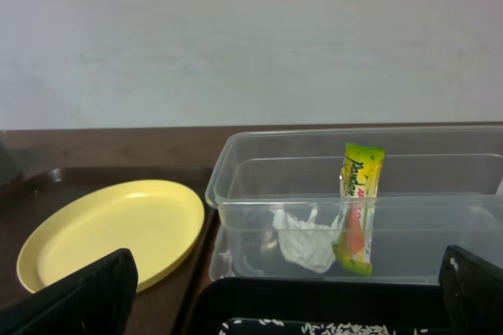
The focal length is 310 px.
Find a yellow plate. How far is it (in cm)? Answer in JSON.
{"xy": [142, 215], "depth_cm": 38.2}
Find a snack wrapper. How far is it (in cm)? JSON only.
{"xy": [359, 174], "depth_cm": 32.4}
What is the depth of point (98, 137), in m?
0.607
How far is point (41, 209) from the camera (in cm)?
40.5
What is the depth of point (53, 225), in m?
0.354
